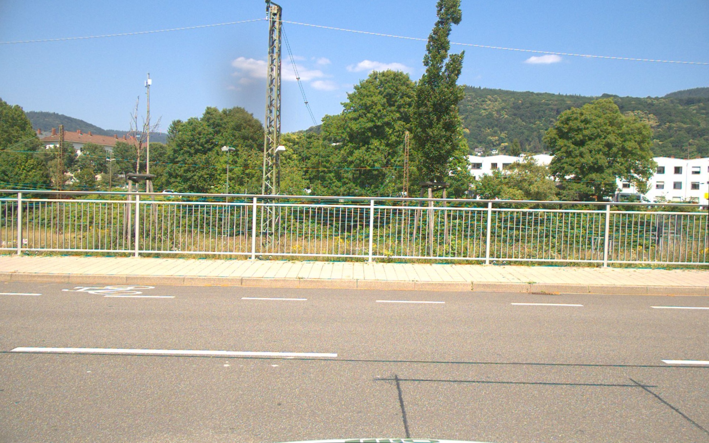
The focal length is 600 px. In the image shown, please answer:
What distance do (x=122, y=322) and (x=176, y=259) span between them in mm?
5207

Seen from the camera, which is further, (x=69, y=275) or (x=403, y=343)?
(x=69, y=275)

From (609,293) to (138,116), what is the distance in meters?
10.9

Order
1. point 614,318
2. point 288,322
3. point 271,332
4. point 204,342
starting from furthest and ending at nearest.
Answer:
point 614,318, point 288,322, point 271,332, point 204,342

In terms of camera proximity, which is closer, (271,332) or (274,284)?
(271,332)

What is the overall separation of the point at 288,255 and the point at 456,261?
368cm

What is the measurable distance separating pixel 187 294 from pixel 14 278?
11.6 feet

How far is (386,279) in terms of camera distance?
10.3 m

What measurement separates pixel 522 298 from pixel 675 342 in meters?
2.93

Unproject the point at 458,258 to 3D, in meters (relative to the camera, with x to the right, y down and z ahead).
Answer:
(2.03, 0.82, 12.38)

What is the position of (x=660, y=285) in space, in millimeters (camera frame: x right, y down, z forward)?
(5170, 1112, 10268)

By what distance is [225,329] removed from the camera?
625cm

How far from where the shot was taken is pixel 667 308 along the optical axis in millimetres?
8139

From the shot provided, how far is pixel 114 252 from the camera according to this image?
1262 centimetres

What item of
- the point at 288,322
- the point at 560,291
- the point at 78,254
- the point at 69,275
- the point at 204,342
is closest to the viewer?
the point at 204,342

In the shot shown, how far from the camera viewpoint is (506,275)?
34.2ft

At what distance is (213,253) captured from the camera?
12.8 metres

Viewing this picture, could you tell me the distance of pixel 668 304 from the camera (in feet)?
27.8

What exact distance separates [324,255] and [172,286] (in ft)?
14.0

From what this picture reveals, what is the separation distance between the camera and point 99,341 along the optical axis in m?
5.56

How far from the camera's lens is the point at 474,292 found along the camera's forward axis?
923cm

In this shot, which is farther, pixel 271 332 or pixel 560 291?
pixel 560 291

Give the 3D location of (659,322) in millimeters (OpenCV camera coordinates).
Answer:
(3539, 1182, 7049)
